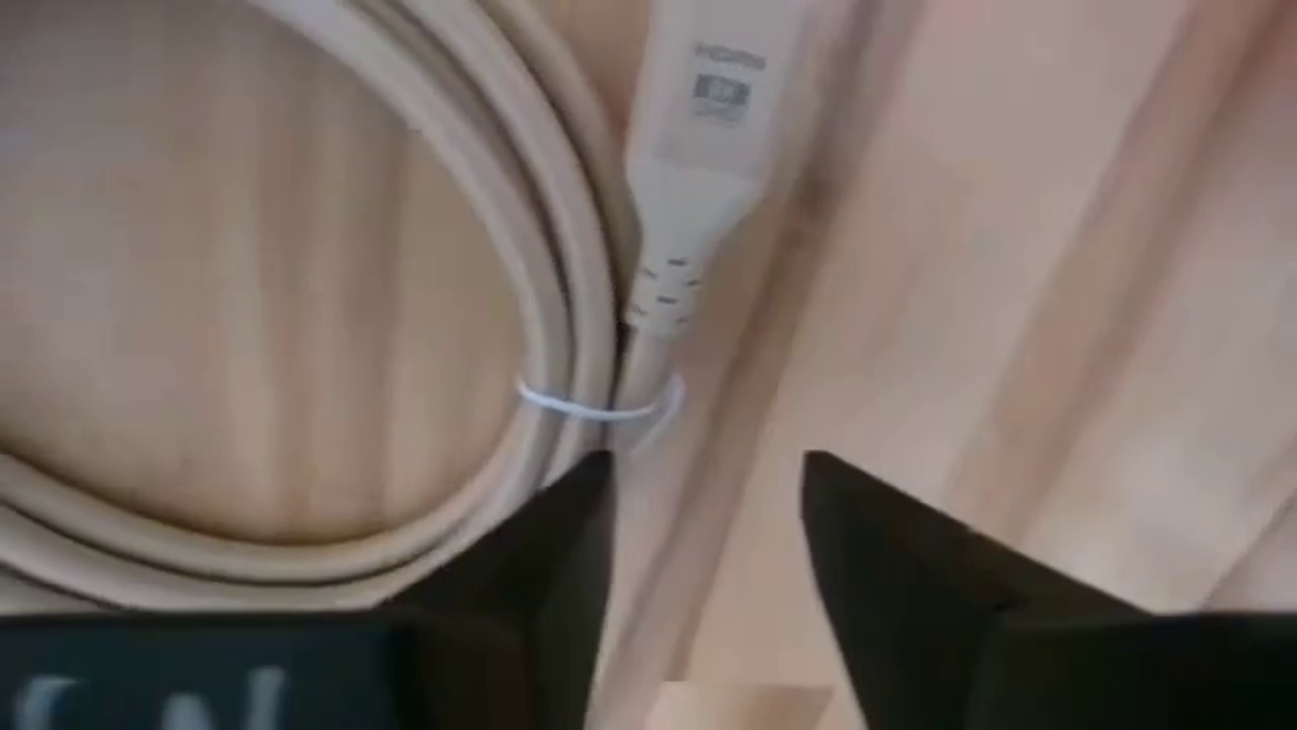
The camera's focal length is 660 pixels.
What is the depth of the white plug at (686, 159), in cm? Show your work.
Actual span: about 1.8 cm
Edge pixels: (629, 147), (766, 176)
Span in the image = sqrt((766 - 629)^2 + (176 - 147)^2) = 140 px
Depth = focal length * actual span / span in the image = 660 * 1.8 / 140 = 8.5 cm
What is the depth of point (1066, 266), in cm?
12.0
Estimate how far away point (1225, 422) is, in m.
0.142
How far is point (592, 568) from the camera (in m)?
0.083
